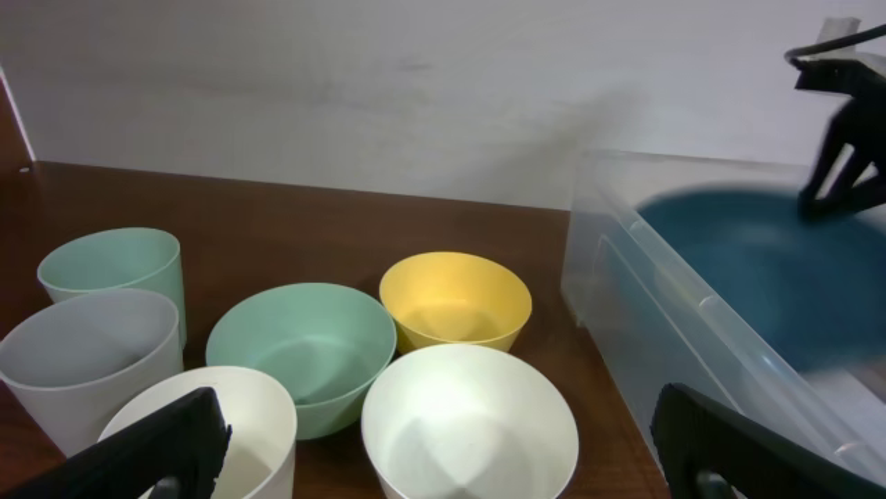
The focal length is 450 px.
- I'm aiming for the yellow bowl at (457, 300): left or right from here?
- Right.
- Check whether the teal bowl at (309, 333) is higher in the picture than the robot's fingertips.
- Yes.
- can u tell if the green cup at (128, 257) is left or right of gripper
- Left.
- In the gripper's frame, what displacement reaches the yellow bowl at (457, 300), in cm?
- 1.2 cm right, 14.8 cm down and 27.7 cm forward.
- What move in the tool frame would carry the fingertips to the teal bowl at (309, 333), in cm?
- 10.5 cm left, 13.9 cm down and 21.4 cm forward.
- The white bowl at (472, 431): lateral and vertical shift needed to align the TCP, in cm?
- 1.9 cm right and 16.0 cm down.
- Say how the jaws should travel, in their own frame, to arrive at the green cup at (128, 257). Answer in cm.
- 22.1 cm left, 6.9 cm down and 20.7 cm forward.
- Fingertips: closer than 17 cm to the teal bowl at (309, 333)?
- No.
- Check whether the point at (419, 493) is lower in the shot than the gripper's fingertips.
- Yes.
